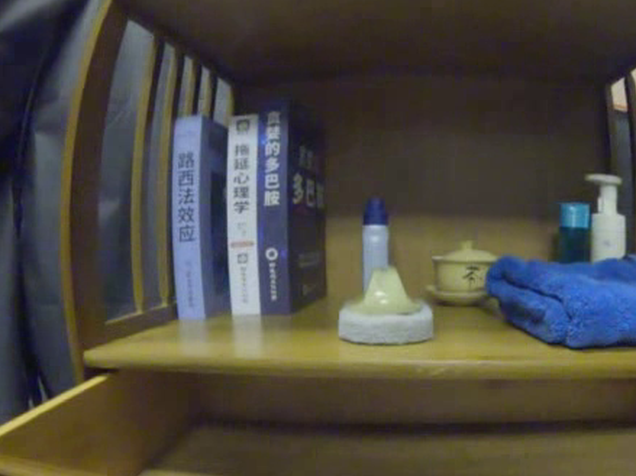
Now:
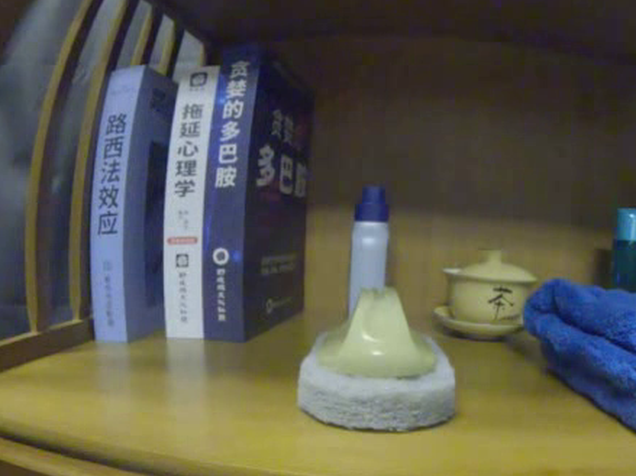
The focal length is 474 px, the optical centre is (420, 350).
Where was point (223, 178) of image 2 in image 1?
[270, 199]
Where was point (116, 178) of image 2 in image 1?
[191, 201]
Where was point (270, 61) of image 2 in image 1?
[294, 109]
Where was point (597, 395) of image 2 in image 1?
[526, 326]
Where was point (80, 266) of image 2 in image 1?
[167, 264]
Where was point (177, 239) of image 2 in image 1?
[238, 243]
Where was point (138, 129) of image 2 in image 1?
[203, 164]
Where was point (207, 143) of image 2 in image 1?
[256, 174]
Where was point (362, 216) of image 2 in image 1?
[368, 220]
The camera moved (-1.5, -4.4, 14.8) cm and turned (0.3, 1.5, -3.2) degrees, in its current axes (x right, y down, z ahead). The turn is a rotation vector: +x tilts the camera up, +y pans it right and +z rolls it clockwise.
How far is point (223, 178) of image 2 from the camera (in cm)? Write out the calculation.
Match in image 1: (270, 199)
Lens distortion: too large to triangulate
Estimated depth ≈ 30.4 cm
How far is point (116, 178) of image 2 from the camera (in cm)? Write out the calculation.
Match in image 1: (191, 201)
Lens distortion: too large to triangulate
Estimated depth ≈ 27.4 cm
